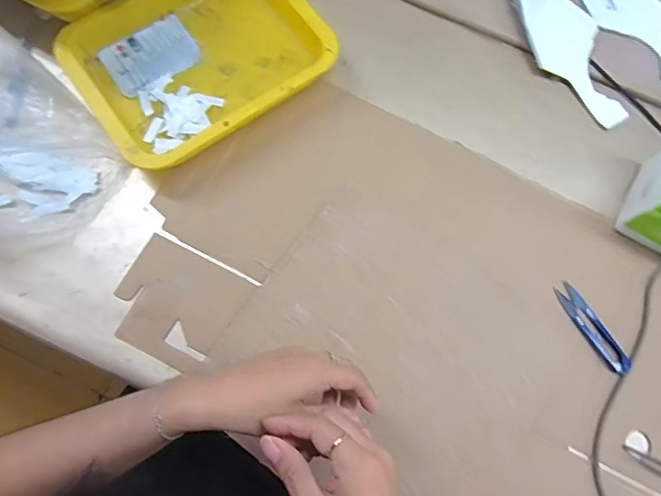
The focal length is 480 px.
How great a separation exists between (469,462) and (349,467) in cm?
21.6

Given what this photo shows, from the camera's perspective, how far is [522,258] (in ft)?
1.64

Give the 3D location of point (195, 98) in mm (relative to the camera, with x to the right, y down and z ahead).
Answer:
(-149, -165, 534)

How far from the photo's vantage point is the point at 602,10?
22.94 inches

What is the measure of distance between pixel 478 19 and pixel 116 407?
0.56m

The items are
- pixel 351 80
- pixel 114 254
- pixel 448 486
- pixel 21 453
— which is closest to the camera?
pixel 21 453

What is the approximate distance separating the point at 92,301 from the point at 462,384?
1.228 feet

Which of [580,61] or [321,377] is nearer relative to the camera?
[321,377]

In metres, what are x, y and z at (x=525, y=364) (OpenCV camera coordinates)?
(0.194, 0.117, 0.474)

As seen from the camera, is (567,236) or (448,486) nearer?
(448,486)

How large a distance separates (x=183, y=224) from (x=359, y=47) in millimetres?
284

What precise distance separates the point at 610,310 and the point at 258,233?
37.3cm

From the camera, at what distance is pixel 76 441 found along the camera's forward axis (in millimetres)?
342

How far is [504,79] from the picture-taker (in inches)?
22.50

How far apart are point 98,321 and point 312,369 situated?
0.24 metres

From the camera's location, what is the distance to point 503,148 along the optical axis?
570 mm

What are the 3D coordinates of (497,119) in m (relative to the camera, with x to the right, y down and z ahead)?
(0.199, -0.152, 0.572)

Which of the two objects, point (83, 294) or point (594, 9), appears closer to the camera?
point (83, 294)

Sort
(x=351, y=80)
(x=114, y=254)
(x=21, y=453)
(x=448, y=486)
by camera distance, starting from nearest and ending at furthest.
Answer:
(x=21, y=453) < (x=448, y=486) < (x=114, y=254) < (x=351, y=80)

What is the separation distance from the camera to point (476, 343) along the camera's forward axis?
1.579 ft

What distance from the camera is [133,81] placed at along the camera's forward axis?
540mm

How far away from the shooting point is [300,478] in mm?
294

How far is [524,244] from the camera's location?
50.2cm
